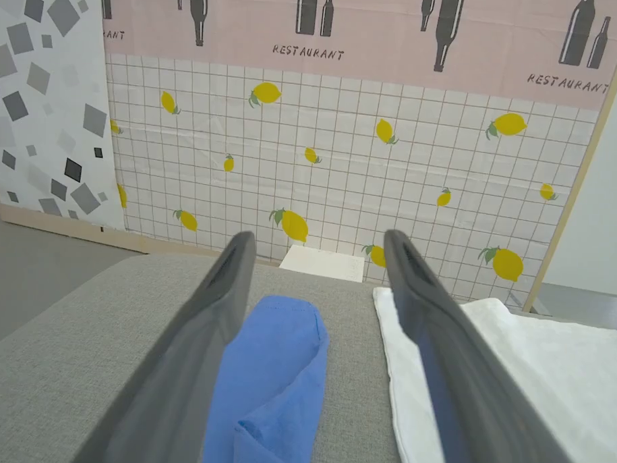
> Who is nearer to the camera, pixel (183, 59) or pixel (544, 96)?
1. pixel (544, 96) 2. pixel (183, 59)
1
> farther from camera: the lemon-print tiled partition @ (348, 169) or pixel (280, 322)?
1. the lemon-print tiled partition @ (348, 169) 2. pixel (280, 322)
1
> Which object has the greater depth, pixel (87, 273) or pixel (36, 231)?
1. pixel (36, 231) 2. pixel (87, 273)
1
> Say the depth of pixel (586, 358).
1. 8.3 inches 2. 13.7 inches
2
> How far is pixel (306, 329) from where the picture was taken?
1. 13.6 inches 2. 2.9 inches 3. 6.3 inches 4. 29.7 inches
1
